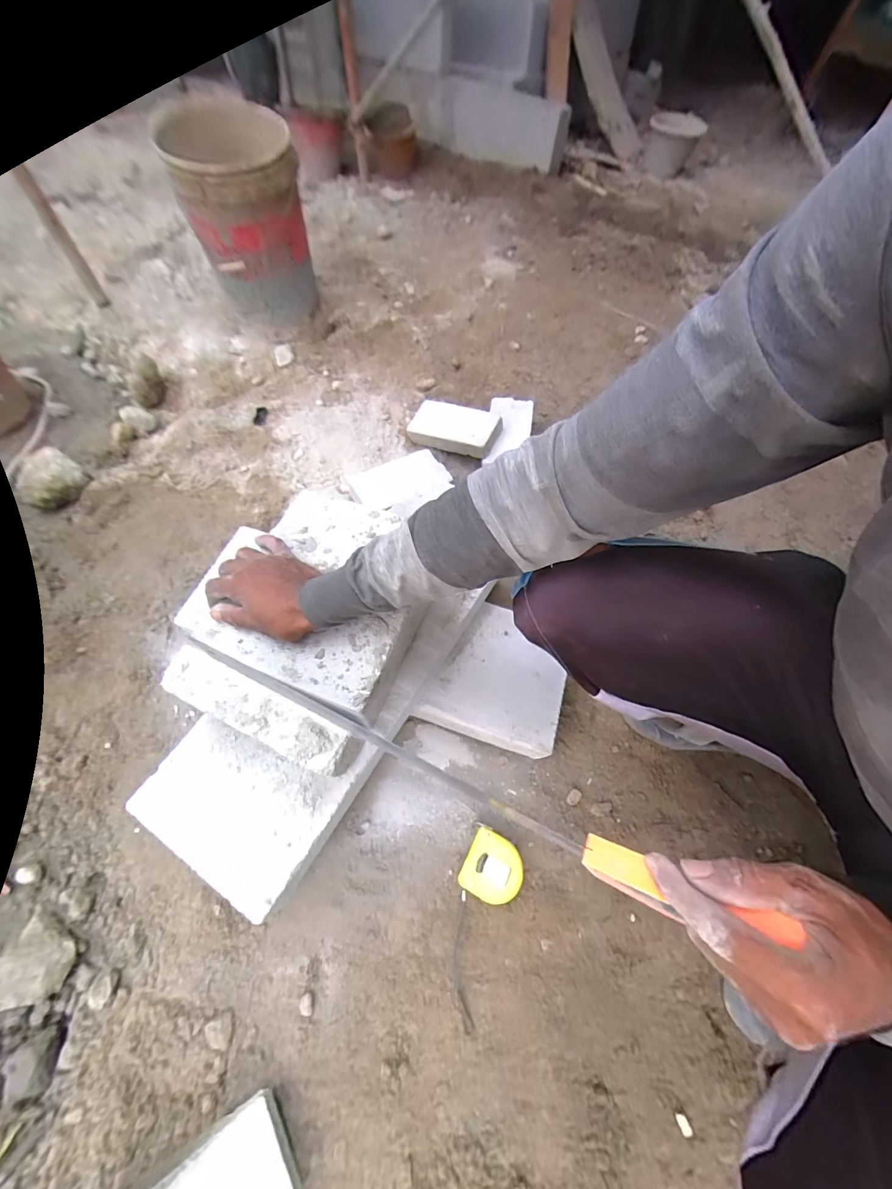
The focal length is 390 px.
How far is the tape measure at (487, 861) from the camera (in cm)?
52.6
